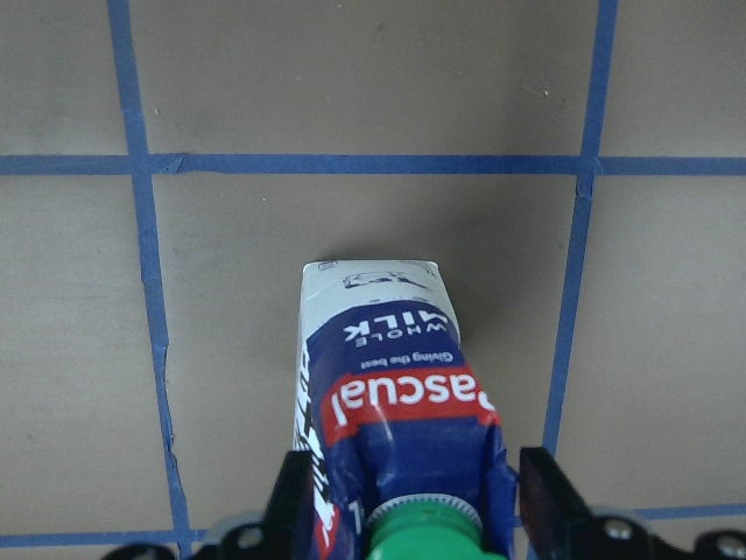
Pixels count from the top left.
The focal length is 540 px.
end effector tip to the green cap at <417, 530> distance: 3.1 cm
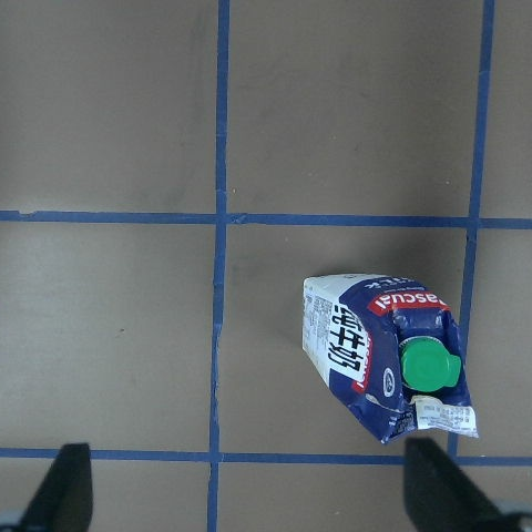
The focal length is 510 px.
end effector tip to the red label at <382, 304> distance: 20.0 cm
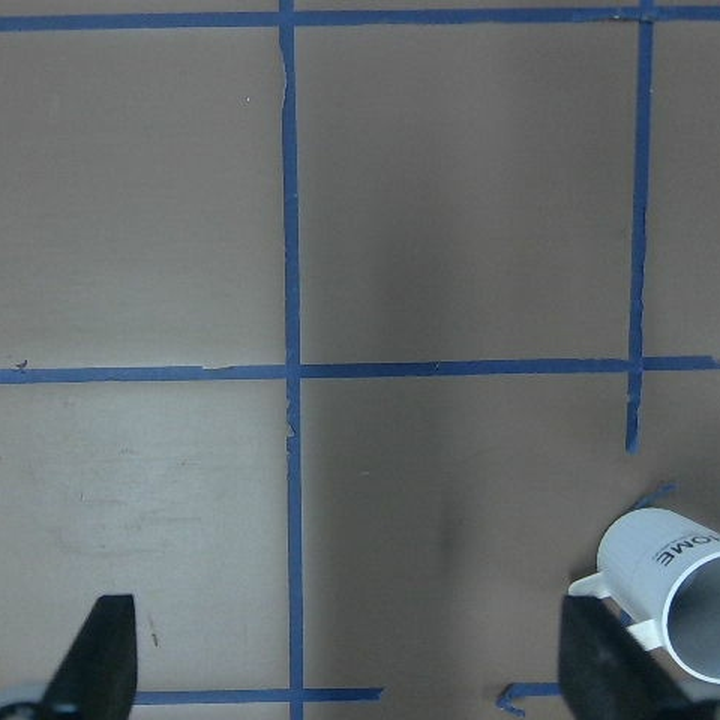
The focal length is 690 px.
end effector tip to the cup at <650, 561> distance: 35.9 cm
